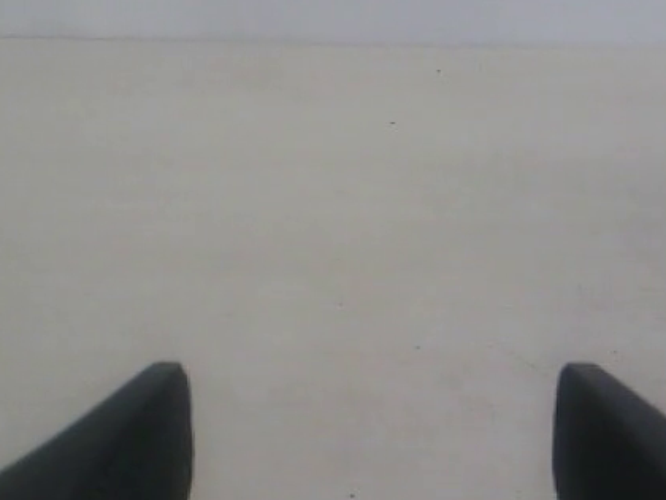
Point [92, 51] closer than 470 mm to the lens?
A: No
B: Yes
A
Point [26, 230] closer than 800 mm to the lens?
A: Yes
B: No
A
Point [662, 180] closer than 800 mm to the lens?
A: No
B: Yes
B
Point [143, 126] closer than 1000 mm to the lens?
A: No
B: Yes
B
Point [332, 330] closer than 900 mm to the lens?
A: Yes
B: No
A
